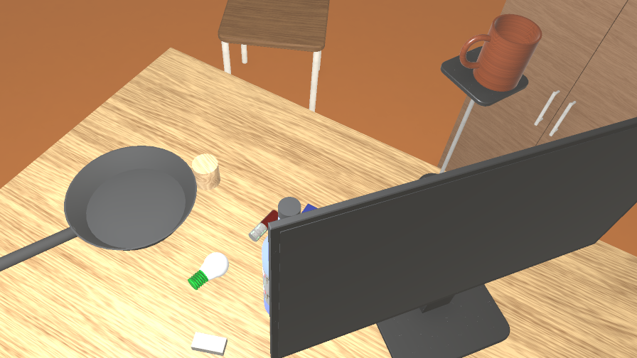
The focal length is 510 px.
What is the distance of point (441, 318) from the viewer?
0.884m

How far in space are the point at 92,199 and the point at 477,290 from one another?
0.752 m

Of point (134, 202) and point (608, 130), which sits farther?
point (134, 202)

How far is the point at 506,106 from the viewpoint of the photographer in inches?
71.02

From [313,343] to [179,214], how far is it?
389mm

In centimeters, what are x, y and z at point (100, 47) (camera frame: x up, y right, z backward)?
(68.2, -113.3, -263.0)

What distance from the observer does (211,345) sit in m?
0.821

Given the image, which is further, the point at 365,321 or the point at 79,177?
the point at 79,177

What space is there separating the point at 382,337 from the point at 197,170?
1.526 feet

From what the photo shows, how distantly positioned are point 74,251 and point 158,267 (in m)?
0.159

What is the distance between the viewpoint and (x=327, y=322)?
0.703 metres

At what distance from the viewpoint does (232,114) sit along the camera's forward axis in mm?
1154

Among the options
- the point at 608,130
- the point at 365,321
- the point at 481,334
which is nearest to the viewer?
the point at 608,130

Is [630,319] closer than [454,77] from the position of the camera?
No

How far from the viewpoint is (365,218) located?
0.500m

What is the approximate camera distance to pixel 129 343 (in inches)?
32.71

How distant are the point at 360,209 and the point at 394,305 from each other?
1.086 feet

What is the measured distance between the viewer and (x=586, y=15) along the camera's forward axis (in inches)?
56.17

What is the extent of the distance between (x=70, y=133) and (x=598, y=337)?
3.657 feet

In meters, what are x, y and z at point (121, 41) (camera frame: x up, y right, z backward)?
(0.727, -1.038, -2.672)

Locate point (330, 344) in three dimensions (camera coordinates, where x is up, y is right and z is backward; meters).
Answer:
(-0.279, 0.020, -0.853)

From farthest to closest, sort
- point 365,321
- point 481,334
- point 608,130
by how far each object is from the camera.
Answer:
point 481,334 → point 365,321 → point 608,130

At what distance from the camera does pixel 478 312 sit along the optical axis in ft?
2.939
